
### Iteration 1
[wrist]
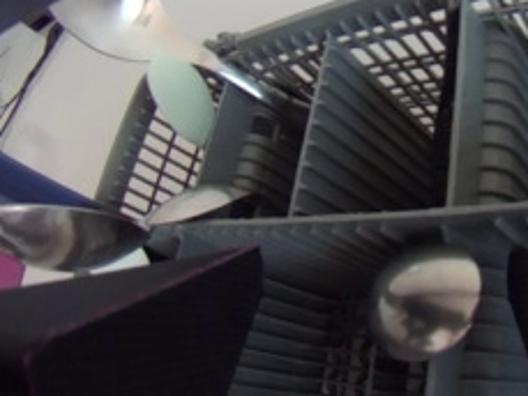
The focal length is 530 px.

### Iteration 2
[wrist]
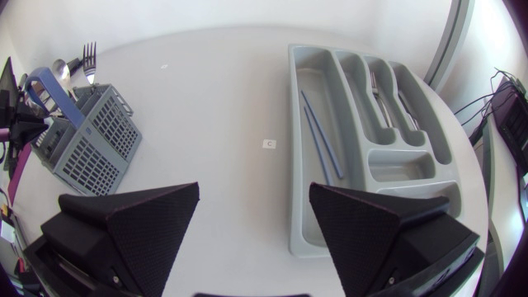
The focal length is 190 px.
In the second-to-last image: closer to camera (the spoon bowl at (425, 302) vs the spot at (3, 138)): the spoon bowl at (425, 302)
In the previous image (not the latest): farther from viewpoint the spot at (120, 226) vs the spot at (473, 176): the spot at (120, 226)
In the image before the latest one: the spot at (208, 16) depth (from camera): 19.2 in
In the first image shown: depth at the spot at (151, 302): 2.9 in
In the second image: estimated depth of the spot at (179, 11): 21.6 in
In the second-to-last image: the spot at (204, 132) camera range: 8.0 in
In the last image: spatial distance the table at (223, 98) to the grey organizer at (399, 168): 12.4 in
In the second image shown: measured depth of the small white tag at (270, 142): 10.6 in
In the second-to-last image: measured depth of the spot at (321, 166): 6.8 in
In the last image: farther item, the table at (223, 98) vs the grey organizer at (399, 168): the table
